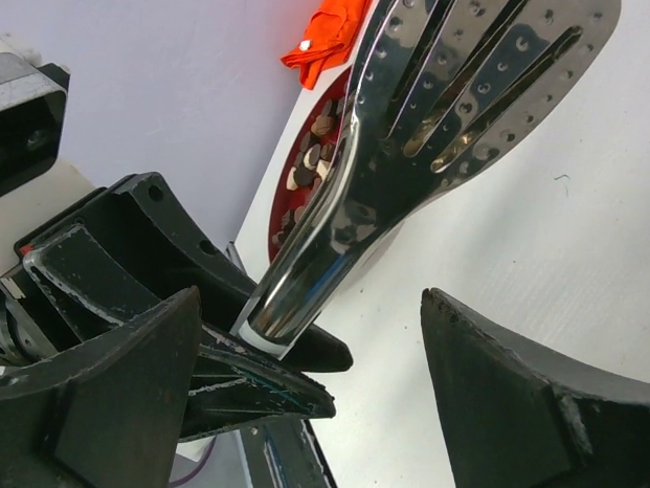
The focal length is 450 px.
> what is distance between the surface at column 84, row 253 and the surface at column 633, row 44
32.8cm
> what is distance between the surface at column 206, row 43 and the surface at column 395, row 27
76.1cm
> what is distance between the surface at column 510, row 246 and the surface at column 73, row 183
26.8cm
> i need the depth for the surface at column 633, row 44
28.2cm
